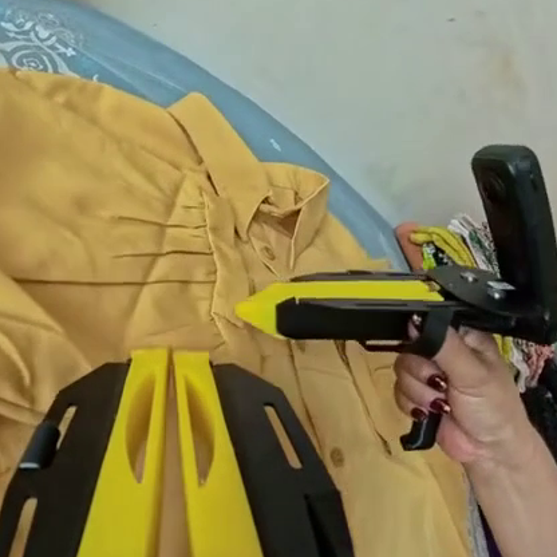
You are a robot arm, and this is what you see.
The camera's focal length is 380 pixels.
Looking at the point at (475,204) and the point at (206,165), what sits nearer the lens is the point at (206,165).
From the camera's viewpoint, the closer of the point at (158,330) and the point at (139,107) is the point at (158,330).
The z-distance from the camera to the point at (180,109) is fifty-seven centimetres.
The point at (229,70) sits one hundred three centimetres from the camera.
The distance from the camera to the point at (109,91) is fifty centimetres.
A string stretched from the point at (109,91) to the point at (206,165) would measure nineteen centimetres.
